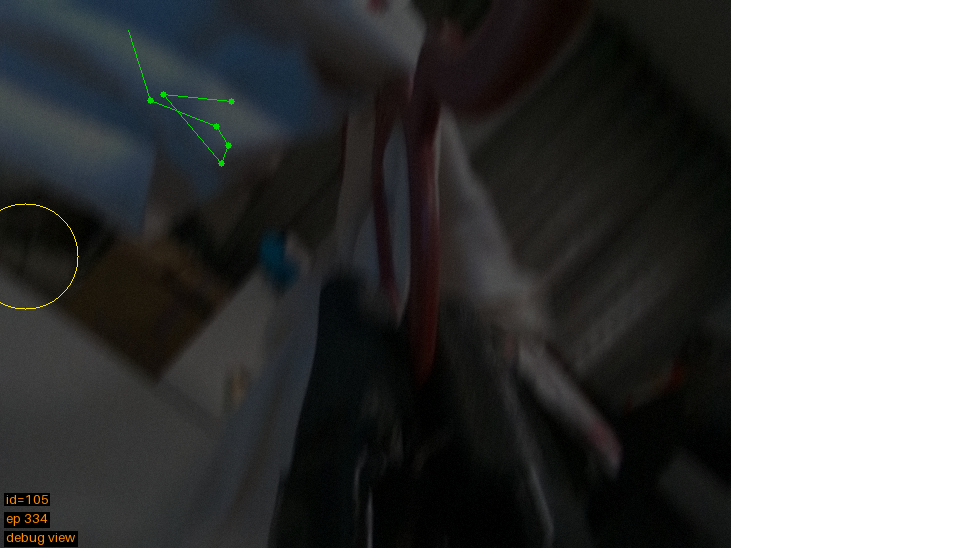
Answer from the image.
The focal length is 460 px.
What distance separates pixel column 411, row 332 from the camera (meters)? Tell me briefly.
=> 0.069 m.
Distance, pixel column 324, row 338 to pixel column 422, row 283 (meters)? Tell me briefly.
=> Roughly 0.017 m in a straight line.
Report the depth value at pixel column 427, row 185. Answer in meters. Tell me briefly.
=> Maybe 0.070 m.
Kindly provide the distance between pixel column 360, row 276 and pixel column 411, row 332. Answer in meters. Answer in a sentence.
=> My estimate is 0.019 m.
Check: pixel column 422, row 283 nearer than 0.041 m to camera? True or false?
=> False.
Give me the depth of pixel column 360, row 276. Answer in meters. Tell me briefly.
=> 0.083 m.
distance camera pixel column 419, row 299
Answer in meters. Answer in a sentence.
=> The camera is 0.069 m from pixel column 419, row 299.
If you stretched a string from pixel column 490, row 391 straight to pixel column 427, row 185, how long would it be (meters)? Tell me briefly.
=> roughly 0.031 m
